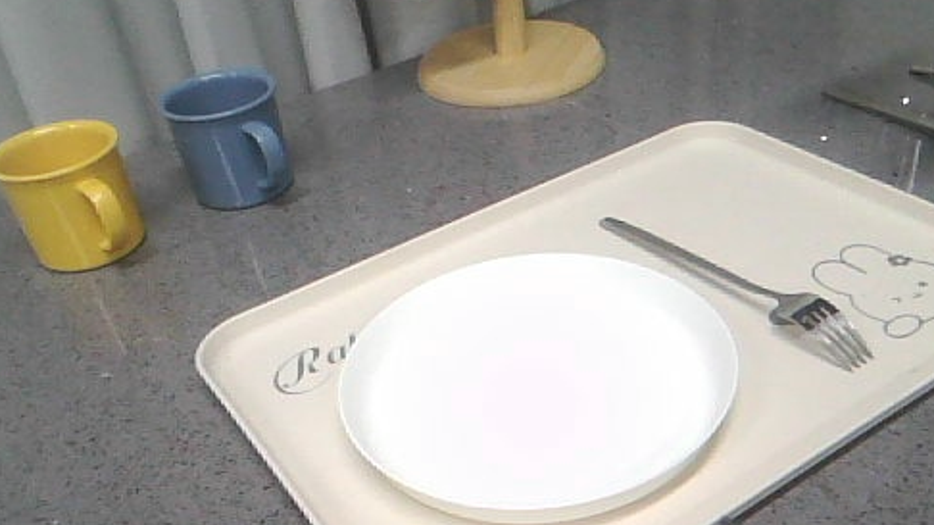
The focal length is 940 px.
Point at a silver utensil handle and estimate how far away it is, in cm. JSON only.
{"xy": [621, 229], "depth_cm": 55.3}
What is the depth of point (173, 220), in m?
0.628
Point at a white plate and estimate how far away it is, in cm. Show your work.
Location: (540, 385)
Edges: (341, 388), (735, 388)
Size in pixels = 735 − 341 = 394 px
Real size ≈ 18.0 cm
Depth = focal length × real size / size in pixels = 940 × 18.0 / 394 = 42.9 cm
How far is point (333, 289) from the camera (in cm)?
53.0
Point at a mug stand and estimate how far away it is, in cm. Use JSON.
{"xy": [510, 62], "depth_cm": 75.6}
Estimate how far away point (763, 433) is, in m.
0.414
